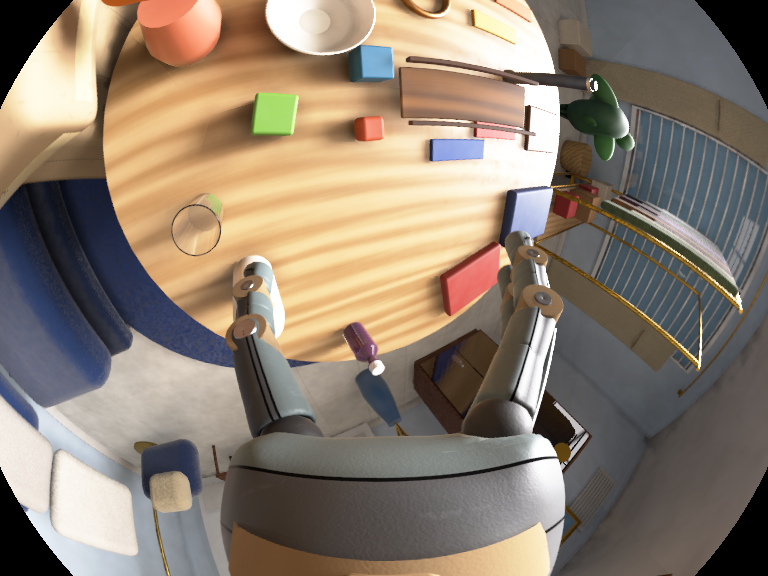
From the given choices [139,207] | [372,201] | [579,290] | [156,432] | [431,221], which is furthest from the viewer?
[579,290]

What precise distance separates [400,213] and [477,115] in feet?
0.792

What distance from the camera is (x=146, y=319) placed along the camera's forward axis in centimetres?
92.1

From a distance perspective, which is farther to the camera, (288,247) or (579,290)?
(579,290)

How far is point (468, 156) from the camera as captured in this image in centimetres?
46.7

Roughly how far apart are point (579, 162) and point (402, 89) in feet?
7.987

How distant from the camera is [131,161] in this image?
0.199 m

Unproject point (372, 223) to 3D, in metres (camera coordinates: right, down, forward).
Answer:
(-0.021, -0.119, 0.463)

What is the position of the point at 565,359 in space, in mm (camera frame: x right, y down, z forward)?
(2714, 1069, 3045)

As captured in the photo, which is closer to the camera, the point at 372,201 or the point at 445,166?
the point at 372,201

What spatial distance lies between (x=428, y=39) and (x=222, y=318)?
63.5cm

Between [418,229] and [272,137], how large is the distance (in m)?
0.336

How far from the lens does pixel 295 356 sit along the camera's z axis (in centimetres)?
54.3

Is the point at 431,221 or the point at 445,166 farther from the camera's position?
the point at 431,221

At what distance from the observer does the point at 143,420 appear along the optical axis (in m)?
1.160

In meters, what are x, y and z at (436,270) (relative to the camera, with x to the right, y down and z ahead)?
(0.129, -0.043, 0.618)

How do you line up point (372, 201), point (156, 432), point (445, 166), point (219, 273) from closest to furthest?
point (219, 273) → point (372, 201) → point (445, 166) → point (156, 432)

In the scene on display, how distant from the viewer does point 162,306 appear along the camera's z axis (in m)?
0.951

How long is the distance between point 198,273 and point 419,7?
0.589 meters

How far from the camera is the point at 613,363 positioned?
227.3 cm

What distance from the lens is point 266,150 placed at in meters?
0.306

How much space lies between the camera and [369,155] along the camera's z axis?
38.7cm

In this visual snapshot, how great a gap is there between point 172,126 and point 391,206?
398 millimetres
